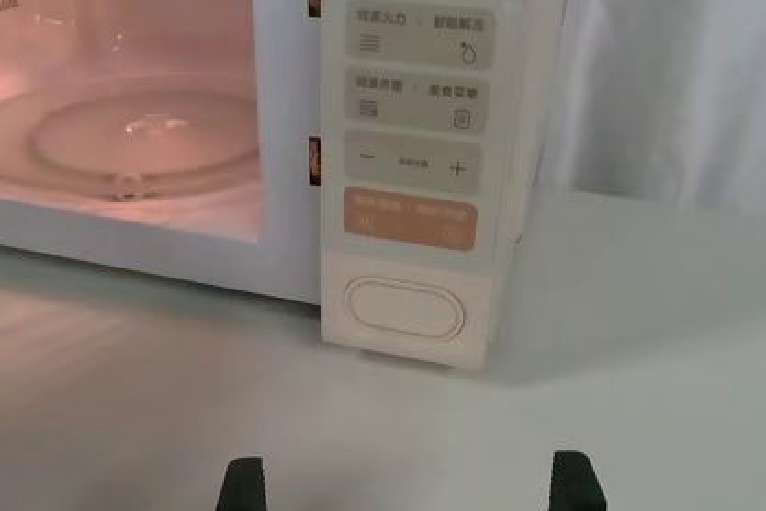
Length of the button? (in cm) Answer in JSON.
=> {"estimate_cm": 5.7}
Find the depth of the button. (in cm) Answer in JSON.
=> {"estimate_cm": 34.0}
Depth estimate for the table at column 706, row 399, please. (in cm) Answer in JSON.
=> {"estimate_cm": 35.3}
